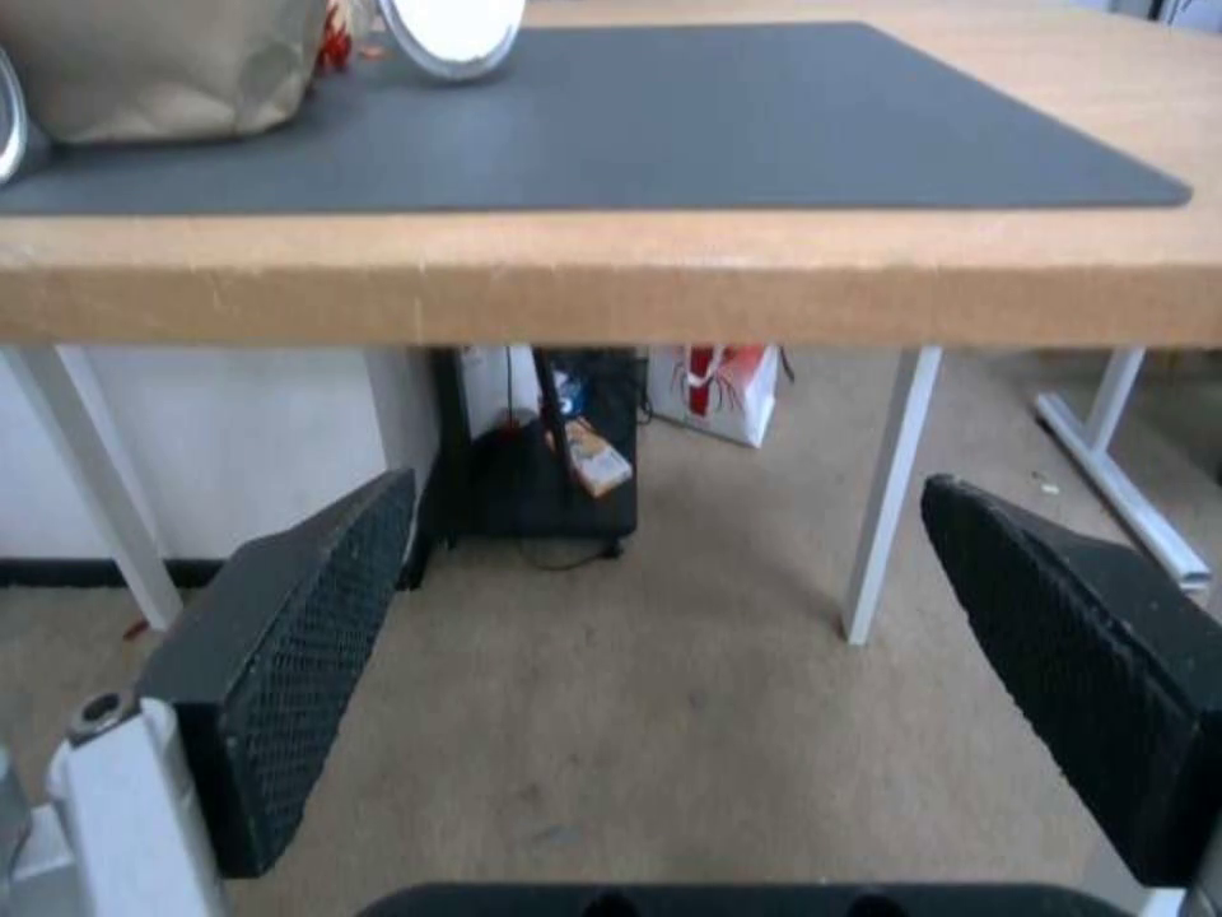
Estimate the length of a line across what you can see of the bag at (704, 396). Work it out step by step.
True size ≈ 30.0 cm
Opposite edges: (649, 396), (774, 396)
Apparent size = 774 − 649 = 125 px
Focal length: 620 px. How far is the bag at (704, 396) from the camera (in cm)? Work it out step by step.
Depth = focal length × true size ÷ apparent size = 620 × 30.0 ÷ 125 = 148.8 cm
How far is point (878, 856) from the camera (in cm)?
81.1
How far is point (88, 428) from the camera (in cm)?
93.1
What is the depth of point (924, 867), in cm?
80.4
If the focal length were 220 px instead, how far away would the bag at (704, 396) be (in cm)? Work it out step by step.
Depth = focal length × true size ÷ apparent size = 220 × 30.0 ÷ 125 = 52.8 cm
